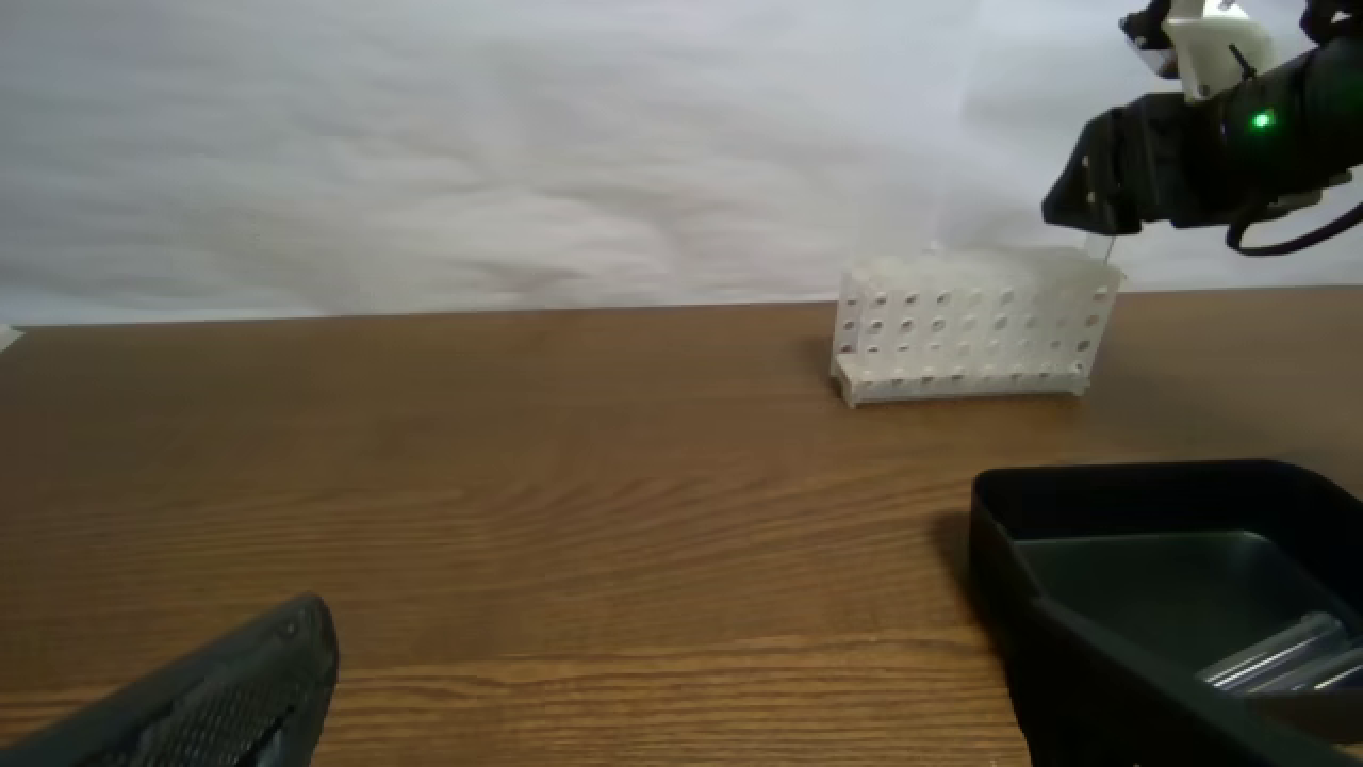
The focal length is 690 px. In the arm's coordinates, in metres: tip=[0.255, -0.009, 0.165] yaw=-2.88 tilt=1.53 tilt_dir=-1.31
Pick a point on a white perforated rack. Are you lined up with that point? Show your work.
White perforated rack: at (972, 322)
Going straight down, the gripper lands: below the picture
Error right in the picture ≈ 0.196 m
Error up in the picture ≈ 0.364 m
Picture right, in the arm's axes = (cos(yaw), sin(yaw)) = (cos(-2.88), sin(-2.88)) = (-0.966, -0.259)
Picture up, in the arm's axes = (-sin(yaw), cos(yaw)) = (0.259, -0.966)
Move = error right * picture right + error up * picture up = 0.196 * (-0.966, -0.259) + 0.364 * (0.259, -0.966) = (-0.095, -0.402) m
Target = tip + move = (0.255, -0.009) + (-0.095, -0.402) = (0.160, -0.411) m
Length of the move = sqrt((-0.095)^2 + (-0.402)^2) = 0.413 m
Lined up (within 0.02 m)? 0.413 >= 0.02, so no
